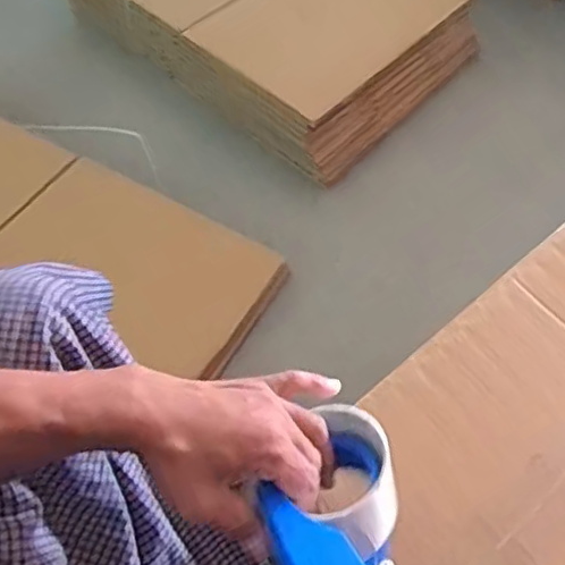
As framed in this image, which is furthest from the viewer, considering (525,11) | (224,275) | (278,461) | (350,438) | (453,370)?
(525,11)

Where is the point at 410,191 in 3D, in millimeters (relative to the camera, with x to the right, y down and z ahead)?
(213, -151, 1071)

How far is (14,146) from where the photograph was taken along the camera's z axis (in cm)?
112.9

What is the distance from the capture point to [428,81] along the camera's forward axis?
111.9 centimetres

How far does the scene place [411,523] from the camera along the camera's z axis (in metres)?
0.566

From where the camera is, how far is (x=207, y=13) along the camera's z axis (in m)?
1.101

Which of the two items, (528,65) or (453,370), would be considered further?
(528,65)

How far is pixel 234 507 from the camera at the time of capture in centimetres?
43.9

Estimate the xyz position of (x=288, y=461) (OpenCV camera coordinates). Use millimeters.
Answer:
(7, 106, 433)

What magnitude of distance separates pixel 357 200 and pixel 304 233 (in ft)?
0.336

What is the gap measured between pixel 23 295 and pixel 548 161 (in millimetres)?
862

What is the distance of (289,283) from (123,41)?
0.537 metres

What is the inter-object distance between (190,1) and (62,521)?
2.887ft

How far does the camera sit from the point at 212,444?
427mm

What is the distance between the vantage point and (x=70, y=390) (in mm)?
428

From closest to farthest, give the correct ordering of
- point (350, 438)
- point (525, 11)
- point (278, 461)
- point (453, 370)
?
point (278, 461), point (350, 438), point (453, 370), point (525, 11)

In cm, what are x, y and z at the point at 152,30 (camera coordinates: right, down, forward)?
(-22.2, -43.3, 111.7)

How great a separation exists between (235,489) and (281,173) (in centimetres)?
72.6

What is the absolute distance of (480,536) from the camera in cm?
55.8

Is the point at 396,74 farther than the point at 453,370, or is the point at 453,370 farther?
the point at 396,74

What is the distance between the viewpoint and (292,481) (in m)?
0.436

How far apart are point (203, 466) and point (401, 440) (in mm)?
229

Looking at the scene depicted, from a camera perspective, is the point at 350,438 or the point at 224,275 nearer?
the point at 350,438
